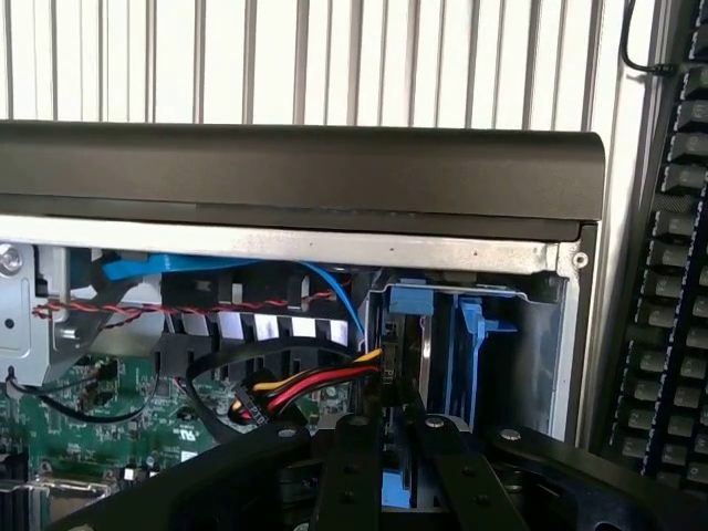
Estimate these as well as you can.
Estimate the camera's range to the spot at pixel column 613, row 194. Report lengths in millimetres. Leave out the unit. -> 303
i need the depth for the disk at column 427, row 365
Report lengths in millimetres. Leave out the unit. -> 174
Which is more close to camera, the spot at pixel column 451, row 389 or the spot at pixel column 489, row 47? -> spot at pixel column 451, row 389
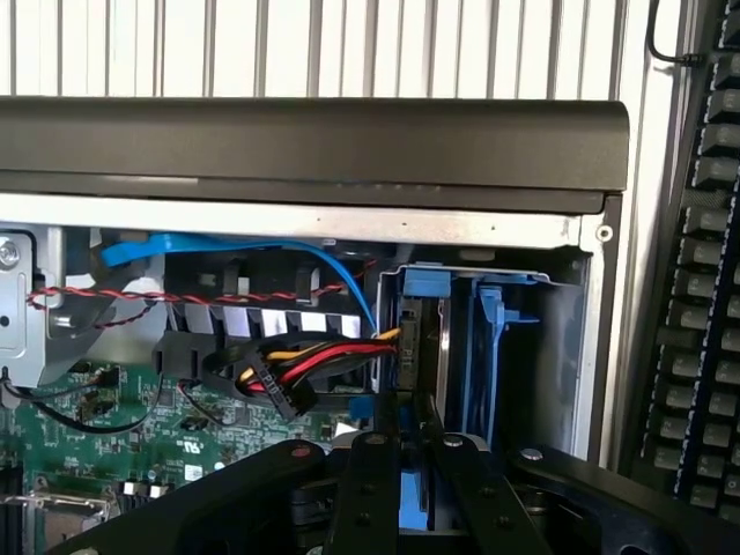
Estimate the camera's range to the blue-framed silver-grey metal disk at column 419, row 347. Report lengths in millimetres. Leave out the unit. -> 169
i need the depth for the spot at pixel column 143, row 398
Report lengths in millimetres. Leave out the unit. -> 333
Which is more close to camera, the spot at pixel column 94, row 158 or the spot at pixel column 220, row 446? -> spot at pixel column 94, row 158
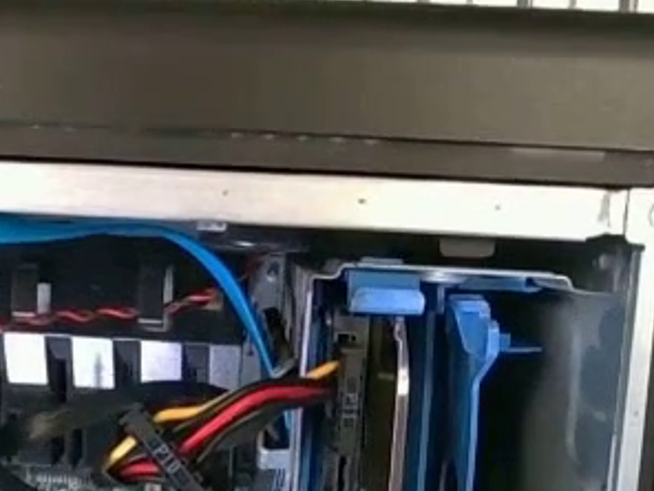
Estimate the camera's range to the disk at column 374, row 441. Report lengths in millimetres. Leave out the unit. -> 207
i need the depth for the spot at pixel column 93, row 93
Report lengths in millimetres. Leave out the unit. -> 179
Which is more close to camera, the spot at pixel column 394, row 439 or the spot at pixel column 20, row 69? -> spot at pixel column 20, row 69
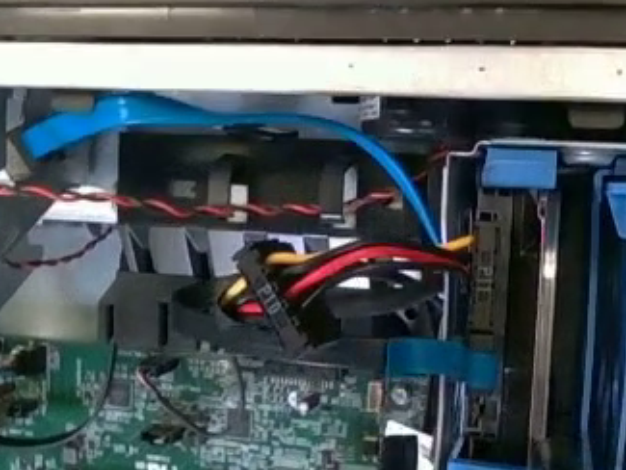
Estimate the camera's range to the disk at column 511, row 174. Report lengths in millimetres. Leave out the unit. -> 165
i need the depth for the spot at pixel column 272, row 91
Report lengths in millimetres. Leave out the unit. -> 171
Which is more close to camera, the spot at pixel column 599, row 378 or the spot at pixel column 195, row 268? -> spot at pixel column 599, row 378
